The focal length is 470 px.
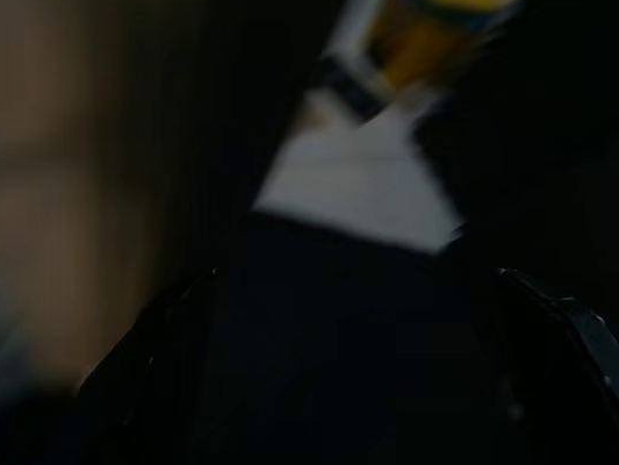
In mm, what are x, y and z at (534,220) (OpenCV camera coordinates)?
(434, -23, 877)

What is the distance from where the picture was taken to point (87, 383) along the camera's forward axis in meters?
0.075

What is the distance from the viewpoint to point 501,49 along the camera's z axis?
895 mm

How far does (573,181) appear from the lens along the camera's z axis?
835 mm

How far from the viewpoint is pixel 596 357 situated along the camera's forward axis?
0.241 ft

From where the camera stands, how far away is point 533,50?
2.831 ft

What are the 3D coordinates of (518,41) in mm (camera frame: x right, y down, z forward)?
(402, -367, 874)

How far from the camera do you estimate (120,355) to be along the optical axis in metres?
0.079

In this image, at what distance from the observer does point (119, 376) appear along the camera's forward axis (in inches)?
2.92

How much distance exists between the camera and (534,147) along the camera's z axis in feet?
2.873

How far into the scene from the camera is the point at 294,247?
87.3 centimetres
